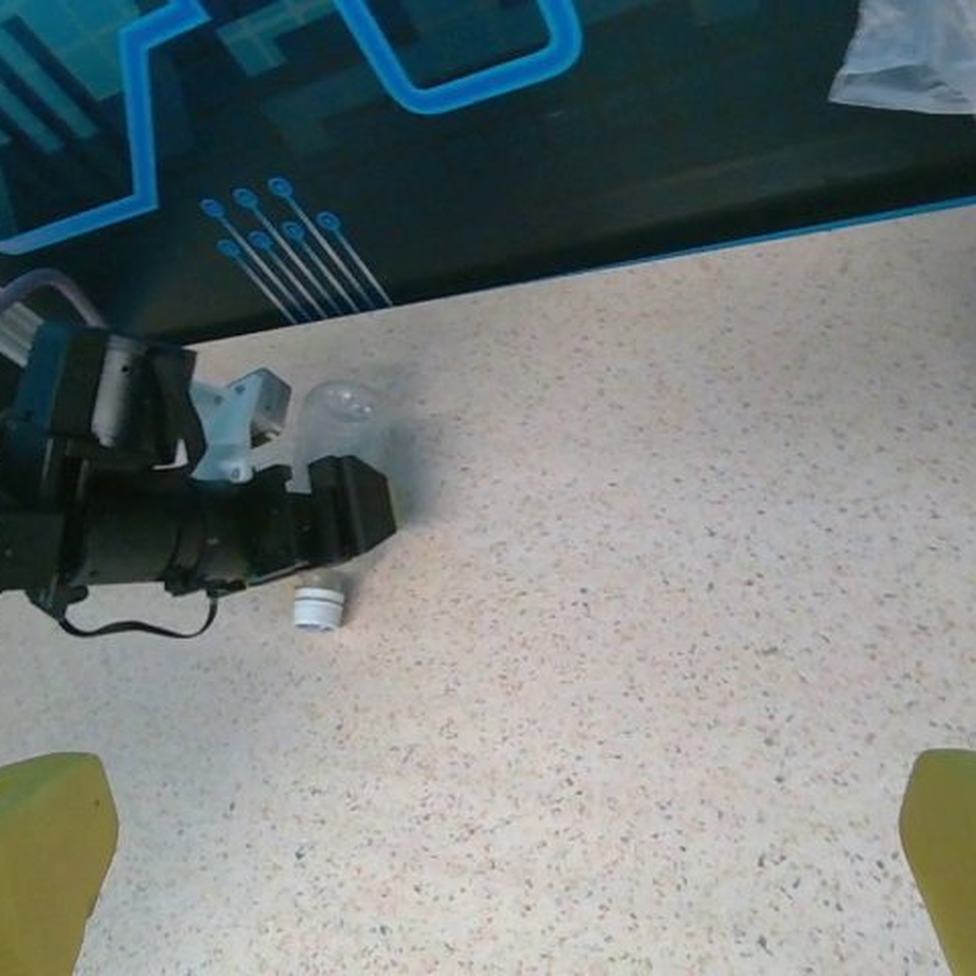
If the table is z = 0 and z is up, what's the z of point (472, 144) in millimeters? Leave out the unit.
112
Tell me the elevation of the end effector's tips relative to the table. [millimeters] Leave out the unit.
305
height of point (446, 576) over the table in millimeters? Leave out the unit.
0
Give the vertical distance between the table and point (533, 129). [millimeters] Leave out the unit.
110
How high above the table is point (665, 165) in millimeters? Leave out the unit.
61
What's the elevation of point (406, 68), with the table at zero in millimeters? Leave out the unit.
174
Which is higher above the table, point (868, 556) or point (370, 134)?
point (370, 134)
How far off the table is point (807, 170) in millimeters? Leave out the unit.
33
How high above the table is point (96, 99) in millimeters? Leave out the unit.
229
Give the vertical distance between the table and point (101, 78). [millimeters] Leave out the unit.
239
